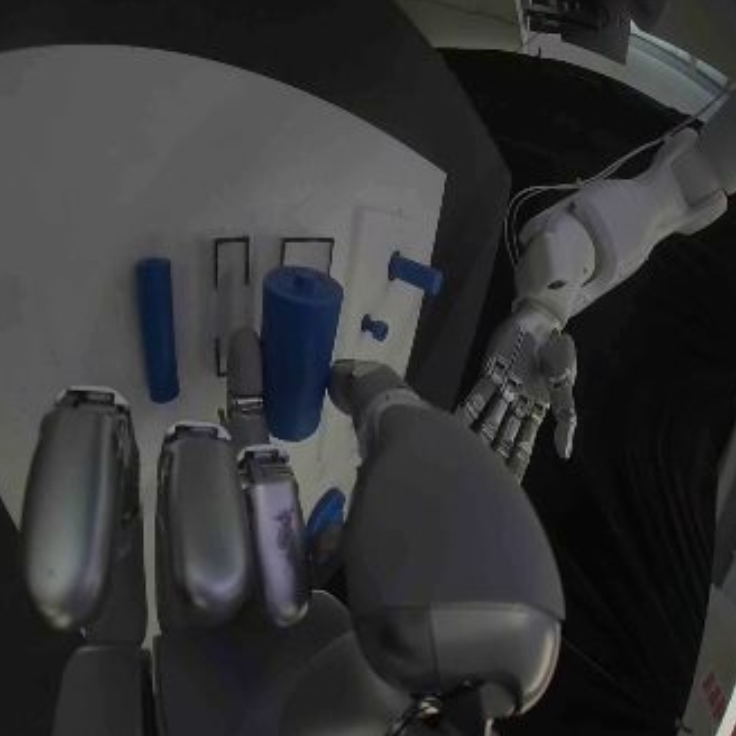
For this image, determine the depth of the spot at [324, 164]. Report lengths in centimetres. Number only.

16.9

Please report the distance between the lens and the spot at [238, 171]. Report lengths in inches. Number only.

4.9

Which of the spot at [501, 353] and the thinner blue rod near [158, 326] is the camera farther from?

spot at [501, 353]

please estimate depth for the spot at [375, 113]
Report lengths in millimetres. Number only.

196

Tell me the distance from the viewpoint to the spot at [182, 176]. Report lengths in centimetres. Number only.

10.2

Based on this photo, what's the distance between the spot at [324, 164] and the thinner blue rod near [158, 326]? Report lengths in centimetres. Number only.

12.3

